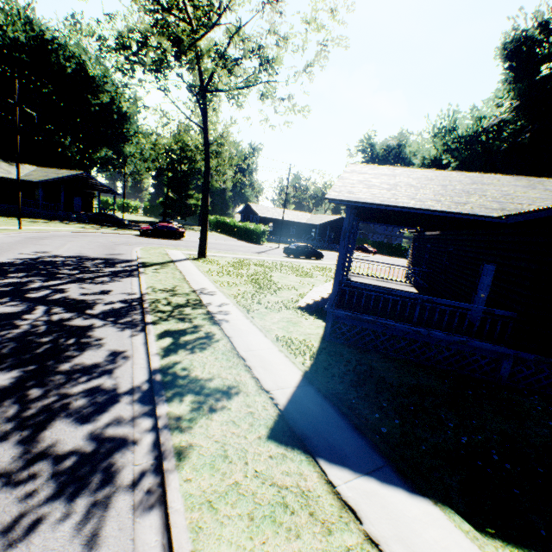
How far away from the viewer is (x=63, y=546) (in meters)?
2.86

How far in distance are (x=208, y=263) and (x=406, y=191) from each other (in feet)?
47.8

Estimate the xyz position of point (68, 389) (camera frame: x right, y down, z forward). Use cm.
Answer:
(-387, 212, 515)

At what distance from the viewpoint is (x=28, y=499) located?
3.23 metres

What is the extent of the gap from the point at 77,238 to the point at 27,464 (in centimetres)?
2408

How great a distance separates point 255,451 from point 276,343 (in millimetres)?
3962

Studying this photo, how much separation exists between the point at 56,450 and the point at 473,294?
12.5m

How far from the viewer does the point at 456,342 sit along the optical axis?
805 cm

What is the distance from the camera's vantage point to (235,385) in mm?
5836

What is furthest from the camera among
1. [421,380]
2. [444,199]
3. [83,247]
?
[83,247]

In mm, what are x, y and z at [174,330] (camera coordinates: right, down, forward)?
(-2943, 1591, 8016)

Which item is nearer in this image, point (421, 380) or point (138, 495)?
point (138, 495)

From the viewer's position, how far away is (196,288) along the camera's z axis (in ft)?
41.9

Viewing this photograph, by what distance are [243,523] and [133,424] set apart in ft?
7.99

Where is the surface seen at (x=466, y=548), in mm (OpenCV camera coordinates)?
(2262, 3247, 3283)

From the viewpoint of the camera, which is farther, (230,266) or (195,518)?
(230,266)

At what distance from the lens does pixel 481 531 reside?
142 inches

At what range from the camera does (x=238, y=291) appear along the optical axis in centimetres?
1377

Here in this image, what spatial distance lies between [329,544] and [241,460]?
1.48 m

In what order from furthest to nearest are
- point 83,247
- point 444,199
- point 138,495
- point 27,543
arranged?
point 83,247 > point 444,199 > point 138,495 > point 27,543

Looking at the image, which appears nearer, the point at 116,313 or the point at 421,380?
the point at 421,380

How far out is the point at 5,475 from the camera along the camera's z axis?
3.46 metres

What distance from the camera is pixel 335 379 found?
6.84m
